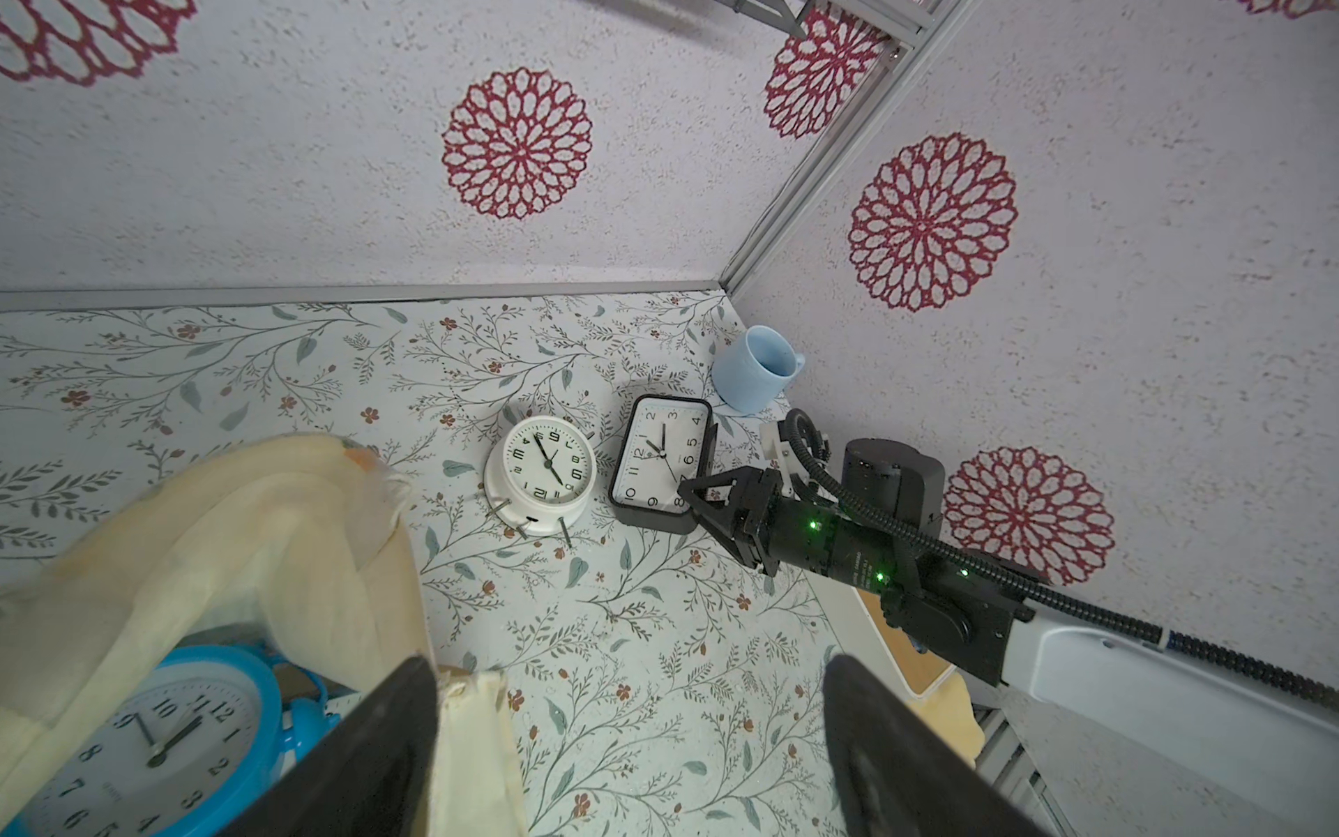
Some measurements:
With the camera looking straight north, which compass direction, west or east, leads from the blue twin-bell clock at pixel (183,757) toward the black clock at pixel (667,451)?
east
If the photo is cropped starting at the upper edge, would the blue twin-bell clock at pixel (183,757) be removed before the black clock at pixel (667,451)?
no
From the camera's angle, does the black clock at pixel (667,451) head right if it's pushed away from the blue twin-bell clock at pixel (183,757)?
yes
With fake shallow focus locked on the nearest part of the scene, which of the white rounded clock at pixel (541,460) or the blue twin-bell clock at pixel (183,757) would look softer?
the white rounded clock
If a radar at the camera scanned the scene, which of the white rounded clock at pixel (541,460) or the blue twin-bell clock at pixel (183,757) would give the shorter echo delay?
the blue twin-bell clock
